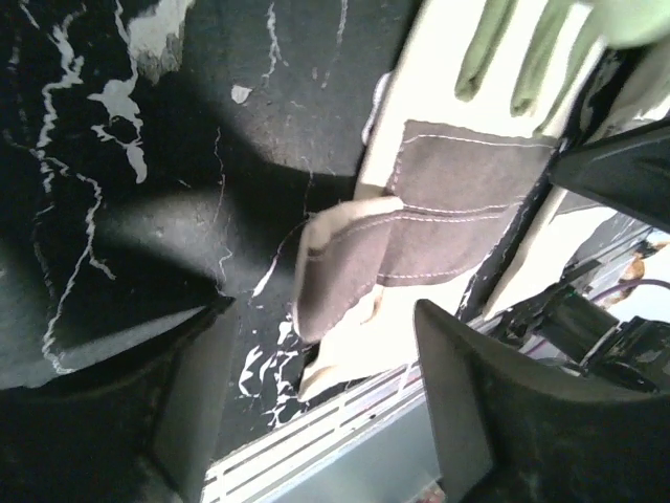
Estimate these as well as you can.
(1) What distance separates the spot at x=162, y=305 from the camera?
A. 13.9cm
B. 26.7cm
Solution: A. 13.9cm
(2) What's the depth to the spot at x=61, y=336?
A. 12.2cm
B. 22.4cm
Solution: A. 12.2cm
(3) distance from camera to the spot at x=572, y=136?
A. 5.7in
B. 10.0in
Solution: B. 10.0in
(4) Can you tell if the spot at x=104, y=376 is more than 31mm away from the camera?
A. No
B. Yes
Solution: B. Yes
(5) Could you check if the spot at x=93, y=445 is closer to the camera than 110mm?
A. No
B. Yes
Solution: B. Yes
